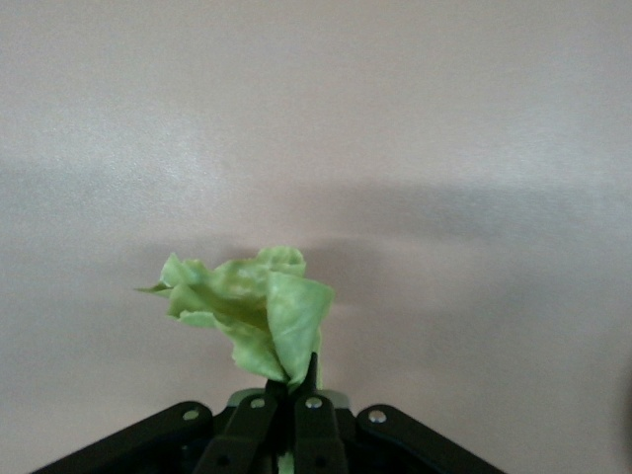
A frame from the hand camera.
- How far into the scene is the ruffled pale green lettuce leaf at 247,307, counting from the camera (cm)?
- 14.6 cm
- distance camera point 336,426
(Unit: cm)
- 10.6 cm
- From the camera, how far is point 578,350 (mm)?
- 240 mm
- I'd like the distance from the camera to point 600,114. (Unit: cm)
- 22.0 cm
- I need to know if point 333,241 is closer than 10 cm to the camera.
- nope
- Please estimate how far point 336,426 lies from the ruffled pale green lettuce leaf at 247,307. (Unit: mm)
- 57 mm
